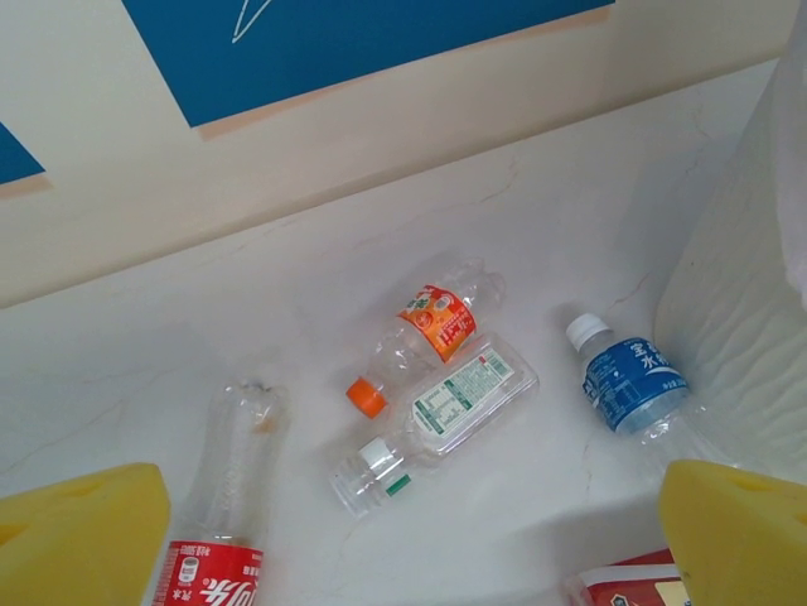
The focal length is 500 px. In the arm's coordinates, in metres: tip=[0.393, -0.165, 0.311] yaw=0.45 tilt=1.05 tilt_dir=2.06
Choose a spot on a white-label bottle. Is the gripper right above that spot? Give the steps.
White-label bottle: at (435, 410)
Going straight down, the gripper lands at: (443, 597)
Gap right in the picture ≈ 0.001 m
Gap up in the picture ≈ 0.110 m
Picture right, in the arm's axes = (cos(yaw), sin(yaw)) = (cos(0.45), sin(0.45)) = (0.900, 0.435)
Picture up, in the arm's axes = (-sin(yaw), cos(yaw)) = (-0.435, 0.900)
Move = gap right · picture right + gap up · picture up = 0.001 · (0.900, 0.435) + 0.110 · (-0.435, 0.900) = (-0.047, 0.099) m
Goal = tip + move = (0.393, -0.165) + (-0.047, 0.099) = (0.346, -0.066) m
Length of the move = √((-0.047)² + 0.099²) = 0.110 m
Lined up (within 0.02 m)? 0.110 ≥ 0.02, so no
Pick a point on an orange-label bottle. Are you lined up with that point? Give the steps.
Orange-label bottle: at (435, 322)
Going straight down, the gripper lands at: (443, 597)
Gap right in the picture ≈ 0.003 m
Gap up in the picture ≈ 0.181 m
Picture right, in the arm's axes = (cos(yaw), sin(yaw)) = (cos(0.45), sin(0.45)) = (0.900, 0.435)
Picture up, in the arm's axes = (-sin(yaw), cos(yaw)) = (-0.435, 0.900)
Move = gap right · picture right + gap up · picture up = 0.003 · (0.900, 0.435) + 0.181 · (-0.435, 0.900) = (-0.076, 0.164) m
Goal = tip + move = (0.393, -0.165) + (-0.076, 0.164) = (0.317, -0.001) m
Length of the move = √((-0.076)² + 0.164²) = 0.181 m
Lined up (within 0.02 m)? 0.181 ≥ 0.02, so no
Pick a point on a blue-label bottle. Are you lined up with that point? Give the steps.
Blue-label bottle: at (624, 385)
Going straight down, the gripper lands at: (443, 597)
Gap right in the picture ≈ 0.133 m
Gap up in the picture ≈ 0.123 m
Picture right, in the arm's axes = (cos(yaw), sin(yaw)) = (cos(0.45), sin(0.45)) = (0.900, 0.435)
Picture up, in the arm's axes = (-sin(yaw), cos(yaw)) = (-0.435, 0.900)
Move = gap right · picture right + gap up · picture up = 0.133 · (0.900, 0.435) + 0.123 · (-0.435, 0.900) = (0.066, 0.169) m
Goal = tip + move = (0.393, -0.165) + (0.066, 0.169) = (0.459, 0.004) m
Length of the move = √(0.066² + 0.169²) = 0.181 m
Lined up (within 0.02 m)? 0.181 ≥ 0.02, so no
